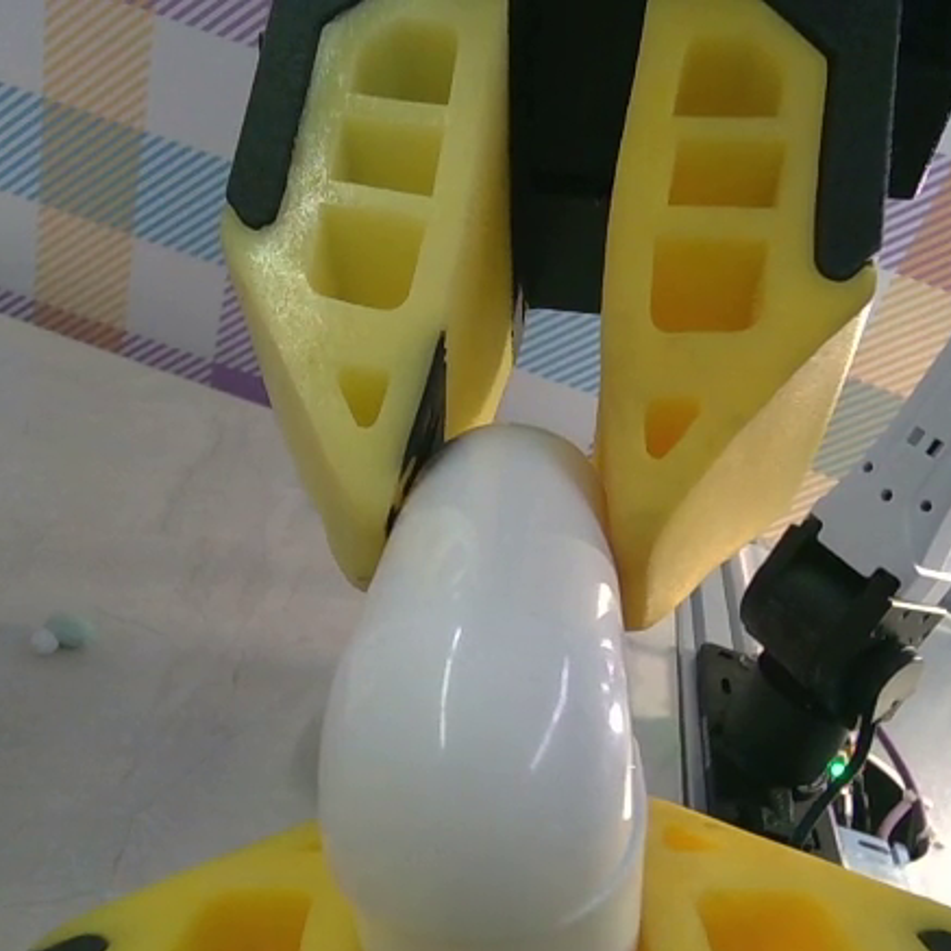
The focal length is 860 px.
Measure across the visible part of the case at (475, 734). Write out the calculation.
Real span ≈ 2.2 cm
Edges: (323, 734), (634, 734)
Span in the image = 634 − 323 = 311 px
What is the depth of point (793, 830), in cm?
45.0
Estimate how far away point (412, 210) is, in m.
0.08
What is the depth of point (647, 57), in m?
0.09
